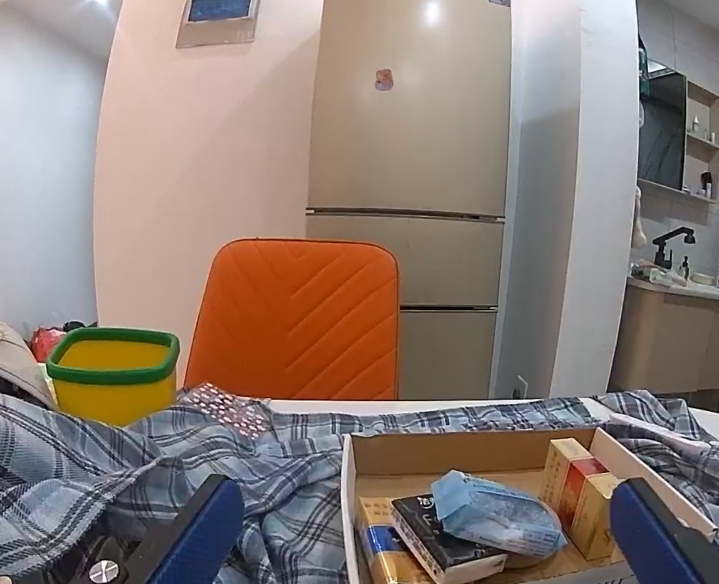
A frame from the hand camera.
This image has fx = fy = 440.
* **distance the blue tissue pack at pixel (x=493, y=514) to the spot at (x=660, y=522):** 0.16 meters.
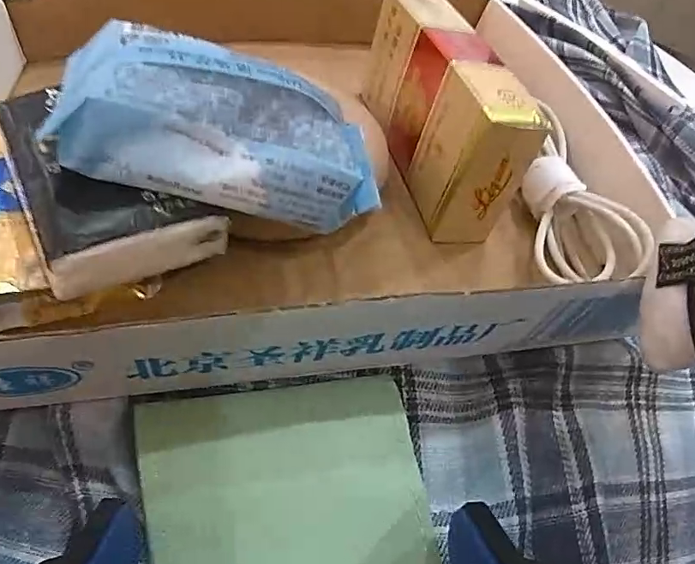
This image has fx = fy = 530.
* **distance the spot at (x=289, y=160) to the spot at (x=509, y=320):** 0.07 meters.
